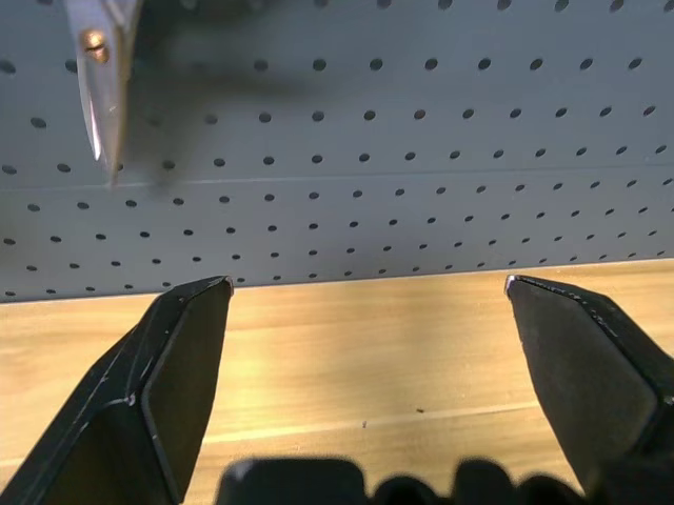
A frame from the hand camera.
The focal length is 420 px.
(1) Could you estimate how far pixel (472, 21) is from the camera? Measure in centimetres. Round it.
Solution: 16
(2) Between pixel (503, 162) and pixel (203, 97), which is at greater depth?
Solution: pixel (503, 162)
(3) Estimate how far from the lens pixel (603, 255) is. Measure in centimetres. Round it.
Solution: 30
